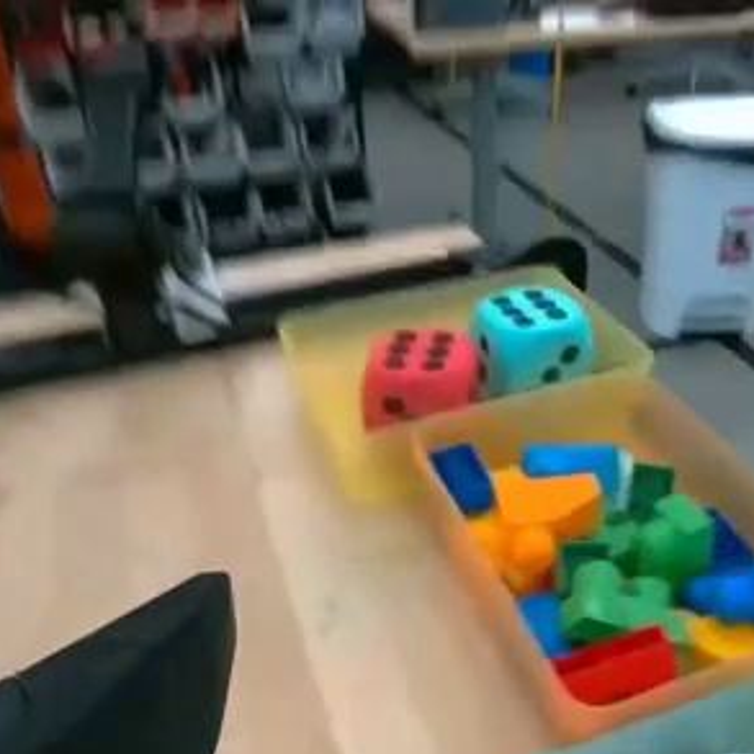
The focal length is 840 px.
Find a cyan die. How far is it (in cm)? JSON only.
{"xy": [531, 325], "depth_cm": 63.1}
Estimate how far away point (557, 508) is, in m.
0.495
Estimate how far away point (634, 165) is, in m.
3.414
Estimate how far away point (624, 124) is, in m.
3.810
